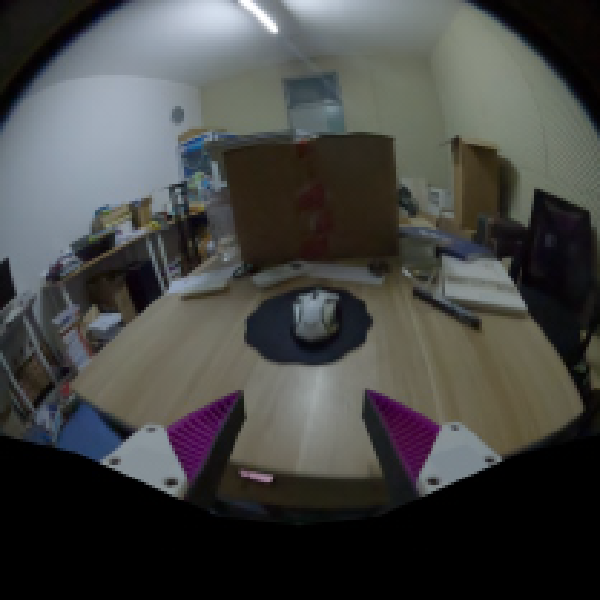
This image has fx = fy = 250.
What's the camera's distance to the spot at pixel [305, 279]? 53.5 centimeters
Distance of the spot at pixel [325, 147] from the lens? 49.5 centimeters
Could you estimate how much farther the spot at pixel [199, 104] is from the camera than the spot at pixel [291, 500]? 289.8 centimeters
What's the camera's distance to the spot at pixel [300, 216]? 58.0 centimeters
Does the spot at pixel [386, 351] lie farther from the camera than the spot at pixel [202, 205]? no
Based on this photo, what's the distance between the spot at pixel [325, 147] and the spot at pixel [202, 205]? 302.5 centimeters
